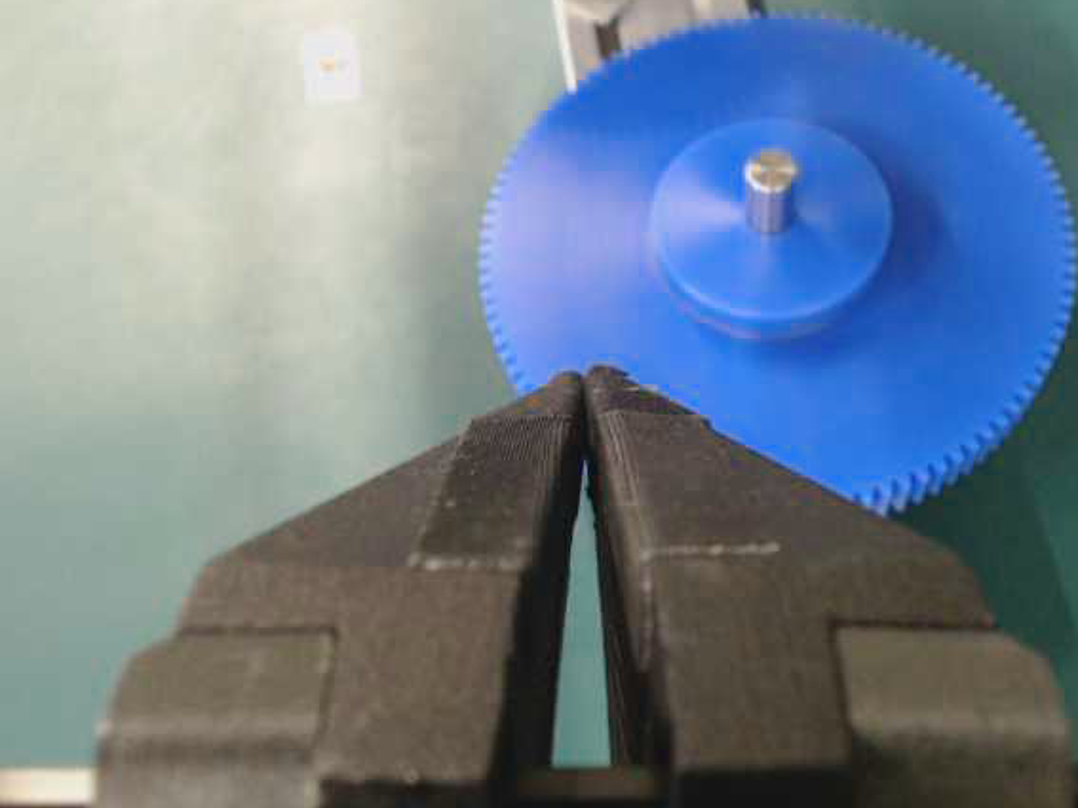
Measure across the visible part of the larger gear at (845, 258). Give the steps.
Actual size ≈ 14.8 cm
Edge pixels: (518, 149), (1064, 332)
Apparent size = sqrt((1064 - 518)^2 + (332 - 149)^2) = 576 px
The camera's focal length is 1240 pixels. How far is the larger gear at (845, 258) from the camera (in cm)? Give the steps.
Distance = focal length * actual size / apparent size = 1240 * 14.8 / 576 = 31.9 cm
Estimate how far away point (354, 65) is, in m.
0.43
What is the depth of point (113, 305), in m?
0.39
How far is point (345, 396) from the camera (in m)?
0.37
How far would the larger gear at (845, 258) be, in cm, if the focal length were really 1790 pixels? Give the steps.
Distance = focal length * actual size / apparent size = 1790 * 14.8 / 576 = 46.0 cm
